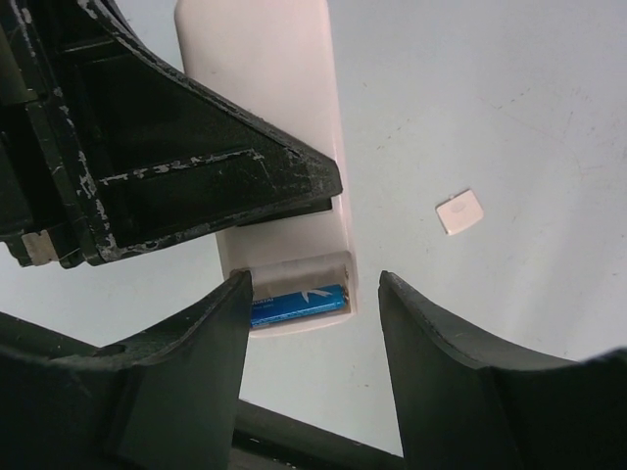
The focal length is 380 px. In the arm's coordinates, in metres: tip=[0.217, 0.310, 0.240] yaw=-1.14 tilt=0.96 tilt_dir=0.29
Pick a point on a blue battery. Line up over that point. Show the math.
Blue battery: at (329, 298)
Where the gripper would land: (312, 279)
Gap right in the picture ≈ 0.007 m
Gap up in the picture ≈ -0.006 m
Picture right, in the arm's axes = (cos(yaw), sin(yaw)) = (cos(-1.14), sin(-1.14)) = (0.418, -0.909)
Picture up, in the arm's axes = (-sin(yaw), cos(yaw)) = (0.909, 0.418)
Move = gap right × picture right + gap up × picture up = 0.007 × (0.418, -0.909) + (-0.006) × (0.909, 0.418) = (-0.003, -0.009) m
New position = tip + move = (0.217, 0.310) + (-0.003, -0.009) = (0.214, 0.301) m
Distance to move = √((-0.003)² + (-0.009)²) = 0.009 m
Lined up before moving (within 0.02 m)? 0.009 < 0.02, so yes
